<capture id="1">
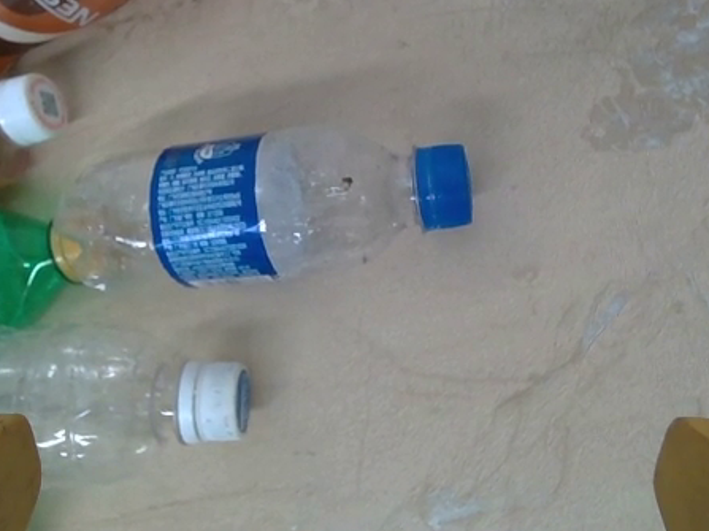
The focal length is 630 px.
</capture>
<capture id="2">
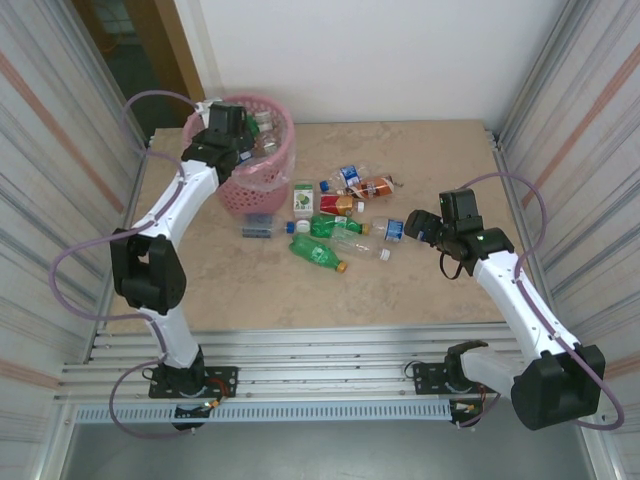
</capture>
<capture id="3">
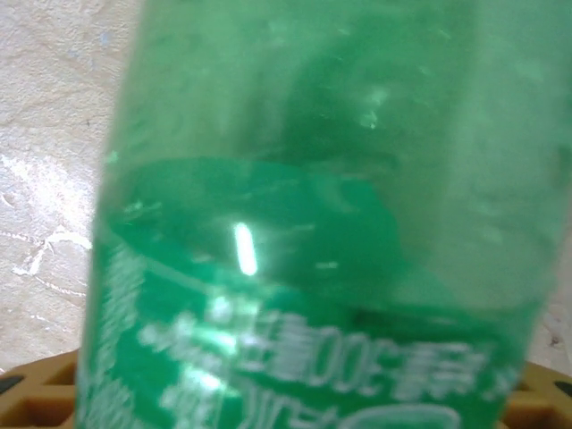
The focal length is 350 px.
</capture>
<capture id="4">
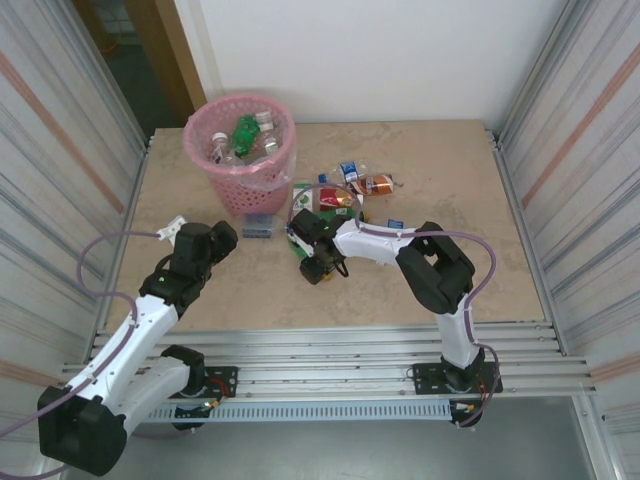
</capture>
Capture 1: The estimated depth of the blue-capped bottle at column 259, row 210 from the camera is 21.4 cm.
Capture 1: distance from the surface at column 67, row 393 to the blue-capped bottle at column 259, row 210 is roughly 9.6 cm
